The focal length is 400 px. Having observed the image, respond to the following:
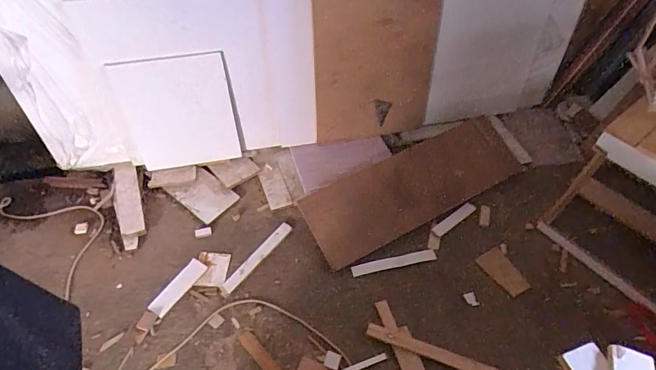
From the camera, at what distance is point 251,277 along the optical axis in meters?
1.507

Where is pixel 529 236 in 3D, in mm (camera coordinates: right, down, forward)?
(862, 221, 1696)

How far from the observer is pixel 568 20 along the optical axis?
1.968 m

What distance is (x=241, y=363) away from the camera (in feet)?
4.391

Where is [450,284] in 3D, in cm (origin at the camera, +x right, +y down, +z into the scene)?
(47.8, 38.6, 154.9)

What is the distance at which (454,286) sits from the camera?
1.545m

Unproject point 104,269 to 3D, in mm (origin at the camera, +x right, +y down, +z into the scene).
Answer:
(-848, 320, 1507)

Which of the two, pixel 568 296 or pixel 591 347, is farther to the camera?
pixel 568 296

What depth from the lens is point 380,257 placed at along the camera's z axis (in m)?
1.571

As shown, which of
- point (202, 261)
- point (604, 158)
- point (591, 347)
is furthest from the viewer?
point (202, 261)

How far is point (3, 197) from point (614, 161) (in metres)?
2.478

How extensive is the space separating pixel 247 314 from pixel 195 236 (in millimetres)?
392

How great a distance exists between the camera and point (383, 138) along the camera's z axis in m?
1.965

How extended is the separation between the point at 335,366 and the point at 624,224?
1153 mm

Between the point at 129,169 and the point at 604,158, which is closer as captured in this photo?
the point at 604,158

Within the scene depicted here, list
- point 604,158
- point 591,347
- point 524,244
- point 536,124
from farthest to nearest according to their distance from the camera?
point 536,124 > point 524,244 > point 604,158 > point 591,347

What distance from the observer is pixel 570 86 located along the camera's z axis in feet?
7.361

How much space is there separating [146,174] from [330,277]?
0.942m

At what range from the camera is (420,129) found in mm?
1958

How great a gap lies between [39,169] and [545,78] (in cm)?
254.8

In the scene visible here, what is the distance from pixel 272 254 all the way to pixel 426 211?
680 mm

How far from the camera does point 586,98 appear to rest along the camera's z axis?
218.6 centimetres

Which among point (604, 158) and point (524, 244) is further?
point (524, 244)
